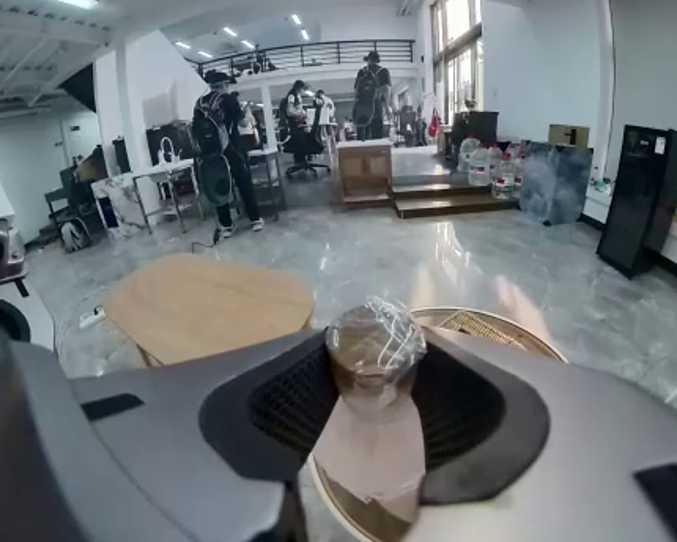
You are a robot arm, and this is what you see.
depth to the spot at pixel (547, 311)	1.1 m.
depth of the spot at pixel (455, 174)	2.9 m.
viewer distance to the spot at pixel (400, 271)	1.7 m.
dist the spot at pixel (547, 311) to the spot at pixel (455, 174)	2.4 m.
camera-to-spot at pixel (233, 181) distance	2.2 m.
distance camera to the spot at pixel (536, 166)	1.9 m.
